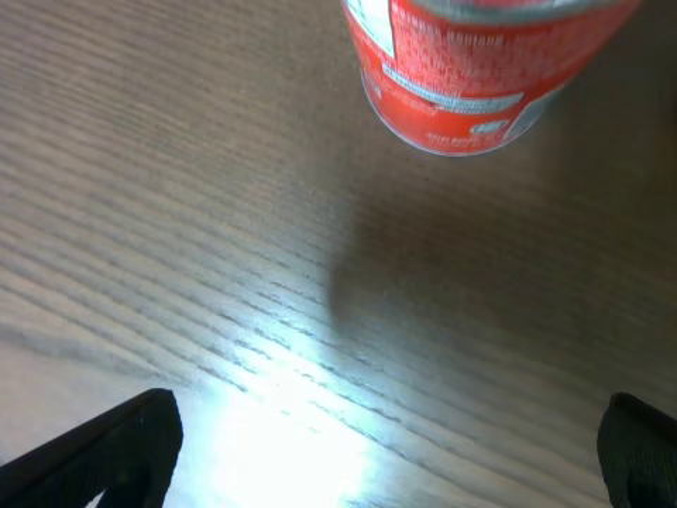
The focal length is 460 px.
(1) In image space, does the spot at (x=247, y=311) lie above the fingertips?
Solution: yes
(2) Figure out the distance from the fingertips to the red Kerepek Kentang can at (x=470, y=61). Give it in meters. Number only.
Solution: 0.071
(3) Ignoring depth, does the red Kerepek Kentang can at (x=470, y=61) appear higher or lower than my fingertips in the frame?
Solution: higher
